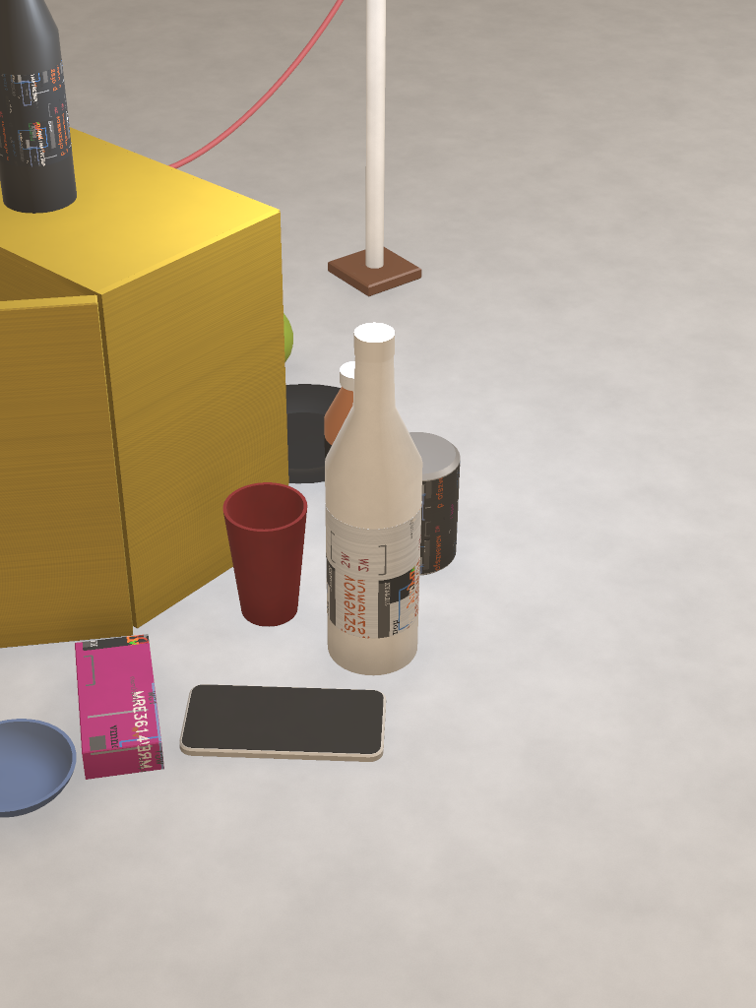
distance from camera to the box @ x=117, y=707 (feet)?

About 4.0ft.

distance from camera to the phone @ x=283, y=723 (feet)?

About 4.1ft.

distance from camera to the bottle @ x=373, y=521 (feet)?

About 4.0ft.

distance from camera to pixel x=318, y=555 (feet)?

About 4.7ft.

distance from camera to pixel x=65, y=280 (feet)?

About 3.9ft.

